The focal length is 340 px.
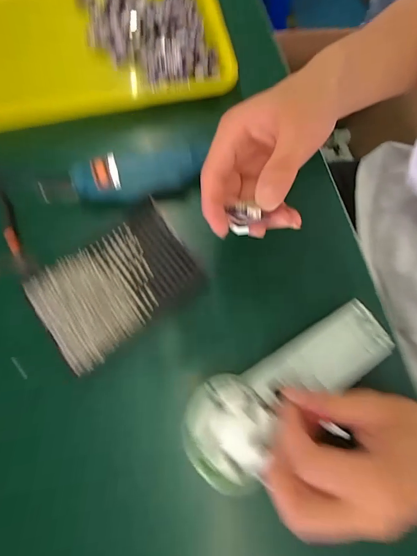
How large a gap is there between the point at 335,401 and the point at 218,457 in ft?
0.30

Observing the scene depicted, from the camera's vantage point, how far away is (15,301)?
14.13 inches

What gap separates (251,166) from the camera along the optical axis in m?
0.26

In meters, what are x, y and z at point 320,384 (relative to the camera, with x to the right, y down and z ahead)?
(0.089, 0.078, 0.284)

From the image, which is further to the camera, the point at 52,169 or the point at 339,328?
the point at 52,169

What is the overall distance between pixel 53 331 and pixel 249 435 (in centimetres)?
16.9

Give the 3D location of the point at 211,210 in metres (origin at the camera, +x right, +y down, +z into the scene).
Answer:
(0.002, -0.050, 0.229)

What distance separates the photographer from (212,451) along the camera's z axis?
0.25 metres

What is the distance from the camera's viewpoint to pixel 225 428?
10.17 inches

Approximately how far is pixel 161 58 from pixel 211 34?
70mm

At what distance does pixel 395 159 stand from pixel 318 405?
0.37 metres

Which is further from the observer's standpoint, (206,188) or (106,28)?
(106,28)

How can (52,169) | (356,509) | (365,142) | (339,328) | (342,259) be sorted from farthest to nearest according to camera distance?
(365,142) → (342,259) → (52,169) → (339,328) → (356,509)

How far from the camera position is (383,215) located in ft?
1.40

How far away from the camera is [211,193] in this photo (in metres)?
0.23

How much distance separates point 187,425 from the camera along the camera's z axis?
10.19 inches

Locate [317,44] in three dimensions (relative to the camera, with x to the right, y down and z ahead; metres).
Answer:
(0.257, -0.555, 0.713)

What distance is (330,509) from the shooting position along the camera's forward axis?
226 mm

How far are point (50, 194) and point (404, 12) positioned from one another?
364mm

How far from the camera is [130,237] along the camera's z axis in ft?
1.03

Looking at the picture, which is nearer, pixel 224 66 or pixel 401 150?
pixel 224 66

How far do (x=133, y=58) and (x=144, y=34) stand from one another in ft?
0.10

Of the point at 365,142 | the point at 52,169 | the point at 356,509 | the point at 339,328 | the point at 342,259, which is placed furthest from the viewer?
the point at 365,142
